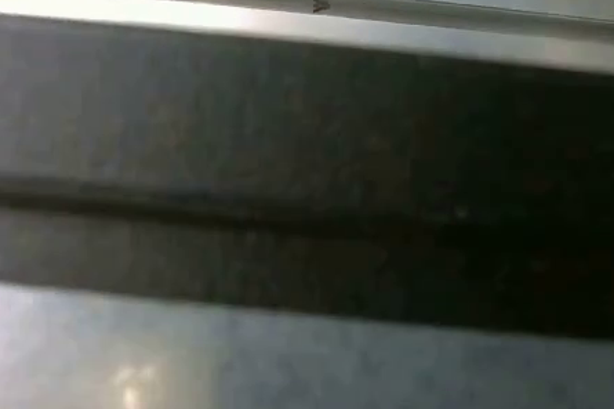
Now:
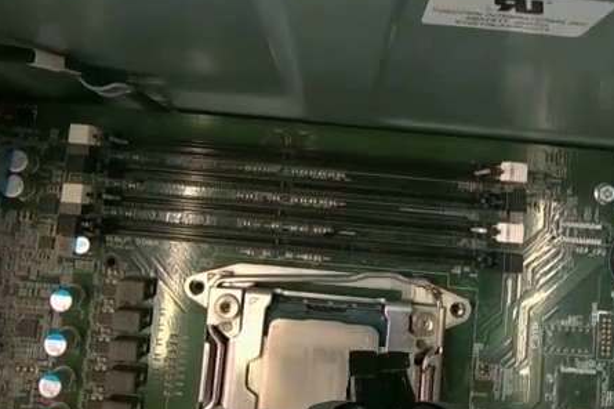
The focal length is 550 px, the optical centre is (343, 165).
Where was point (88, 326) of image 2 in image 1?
out of view
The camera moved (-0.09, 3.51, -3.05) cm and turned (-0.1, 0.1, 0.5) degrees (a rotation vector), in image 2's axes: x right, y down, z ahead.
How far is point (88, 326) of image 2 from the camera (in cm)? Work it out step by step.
Match in image 1: out of view, so can't triangulate
Depth ~ 19.4 cm
